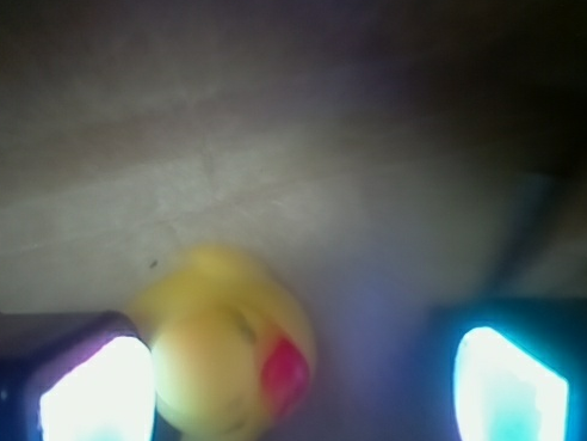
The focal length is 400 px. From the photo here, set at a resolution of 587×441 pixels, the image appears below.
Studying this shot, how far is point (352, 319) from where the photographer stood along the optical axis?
0.267 feet

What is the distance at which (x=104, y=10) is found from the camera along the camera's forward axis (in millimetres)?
62

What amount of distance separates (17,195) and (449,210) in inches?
3.54

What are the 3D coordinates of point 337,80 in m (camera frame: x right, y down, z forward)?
(0.009, -0.028, 0.078)

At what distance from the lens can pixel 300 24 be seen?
0.071m

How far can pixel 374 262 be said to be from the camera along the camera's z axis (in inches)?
3.25

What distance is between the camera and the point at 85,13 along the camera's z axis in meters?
0.061

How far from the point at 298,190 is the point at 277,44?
0.029 metres

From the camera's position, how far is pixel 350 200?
0.273 ft

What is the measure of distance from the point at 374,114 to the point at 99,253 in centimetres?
6.3

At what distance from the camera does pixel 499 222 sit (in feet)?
0.278

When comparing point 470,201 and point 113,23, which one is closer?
point 113,23

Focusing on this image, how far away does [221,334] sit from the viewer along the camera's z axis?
0.259 ft

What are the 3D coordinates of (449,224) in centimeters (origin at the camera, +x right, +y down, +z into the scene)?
(3.3, 0.1, 8.4)

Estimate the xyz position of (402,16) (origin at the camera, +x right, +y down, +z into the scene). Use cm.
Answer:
(2.1, -3.9, 7.3)

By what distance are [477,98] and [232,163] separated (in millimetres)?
54

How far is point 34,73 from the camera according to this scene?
67 mm

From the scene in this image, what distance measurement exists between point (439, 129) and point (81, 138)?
2.91 inches
